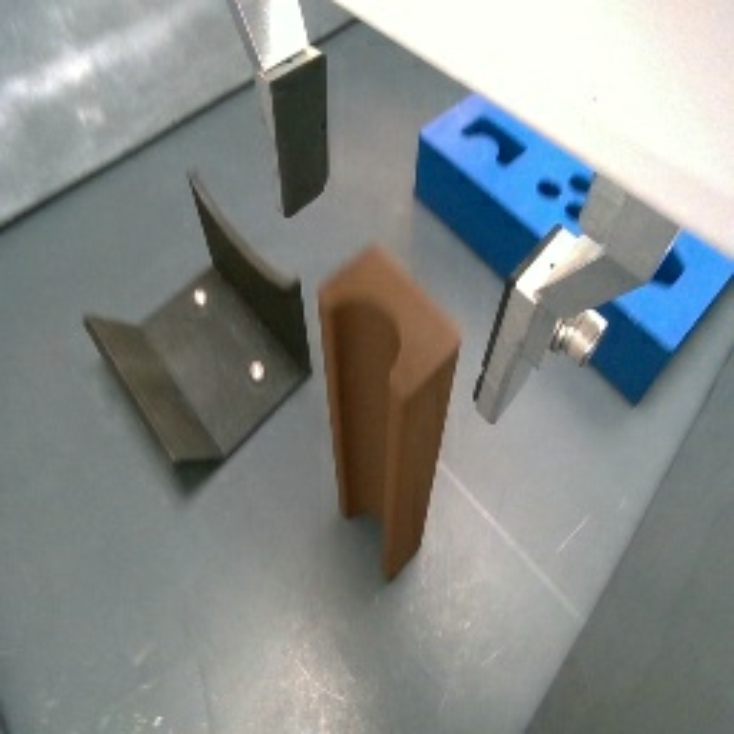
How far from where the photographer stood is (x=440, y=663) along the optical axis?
0.245 m

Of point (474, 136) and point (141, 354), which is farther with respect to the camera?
point (474, 136)

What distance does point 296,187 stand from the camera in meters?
0.143

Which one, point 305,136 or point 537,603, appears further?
point 537,603

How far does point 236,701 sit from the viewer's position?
239 millimetres

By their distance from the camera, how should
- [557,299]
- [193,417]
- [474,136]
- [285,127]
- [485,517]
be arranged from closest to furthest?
[557,299], [285,127], [485,517], [193,417], [474,136]

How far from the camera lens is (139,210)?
420 millimetres

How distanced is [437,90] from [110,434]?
42.2 centimetres

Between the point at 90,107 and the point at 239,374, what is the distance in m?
0.287

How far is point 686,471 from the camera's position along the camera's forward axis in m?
0.274

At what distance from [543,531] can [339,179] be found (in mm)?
297

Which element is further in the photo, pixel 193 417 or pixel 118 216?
pixel 118 216

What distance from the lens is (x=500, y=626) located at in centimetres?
25.3

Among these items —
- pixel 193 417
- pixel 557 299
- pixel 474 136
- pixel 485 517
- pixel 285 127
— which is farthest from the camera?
pixel 474 136

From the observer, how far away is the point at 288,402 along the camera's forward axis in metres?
0.322

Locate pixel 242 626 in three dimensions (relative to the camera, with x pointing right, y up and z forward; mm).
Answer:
(-66, -110, 255)

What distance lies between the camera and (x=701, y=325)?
13.64 inches

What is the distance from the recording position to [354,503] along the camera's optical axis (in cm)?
27.3

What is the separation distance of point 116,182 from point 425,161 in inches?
11.89

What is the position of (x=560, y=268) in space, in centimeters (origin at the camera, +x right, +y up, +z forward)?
(4.7, 1.8, 10.4)

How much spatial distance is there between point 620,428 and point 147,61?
0.505 m

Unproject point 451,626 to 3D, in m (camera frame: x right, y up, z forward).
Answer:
(0.053, -0.109, 0.253)

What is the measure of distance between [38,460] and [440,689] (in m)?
0.283
